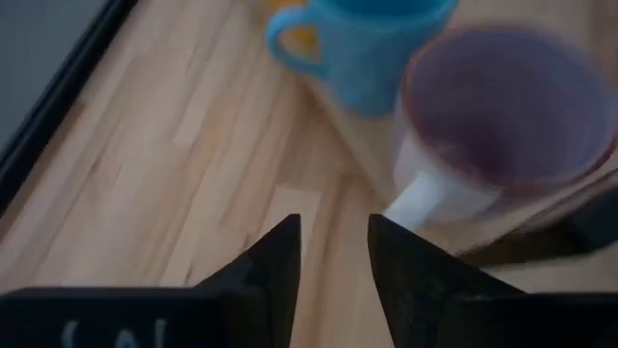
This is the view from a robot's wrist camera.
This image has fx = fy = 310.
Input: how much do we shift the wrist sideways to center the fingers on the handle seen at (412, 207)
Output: 3.6 centimetres to the right
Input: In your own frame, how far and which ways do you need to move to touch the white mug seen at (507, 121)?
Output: 10.5 centimetres to the right; 2.4 centimetres up; 8.6 centimetres forward
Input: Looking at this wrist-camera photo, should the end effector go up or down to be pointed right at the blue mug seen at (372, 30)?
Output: Up
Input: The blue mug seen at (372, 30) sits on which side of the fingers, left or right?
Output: Right
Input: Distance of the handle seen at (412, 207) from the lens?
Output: Around 14.1 centimetres
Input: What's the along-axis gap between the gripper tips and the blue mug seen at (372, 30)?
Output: Around 8.1 centimetres
